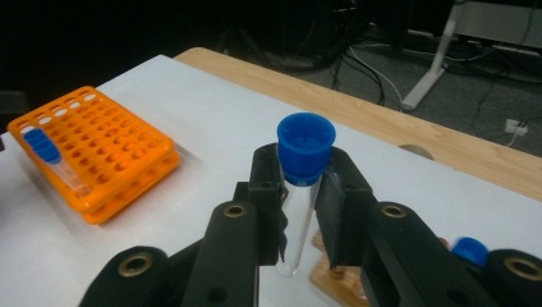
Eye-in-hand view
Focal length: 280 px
Need depth of point (198, 113) from the camera. (in m)
Answer: 0.454 m
I'd like the distance from the camera to point (174, 128). (in m)
Answer: 0.431 m
Measure how far point (497, 154) and point (174, 128) are from each other. (in m)
Answer: 0.457 m
the depth at point (497, 154)? (in m)
Answer: 0.365 m
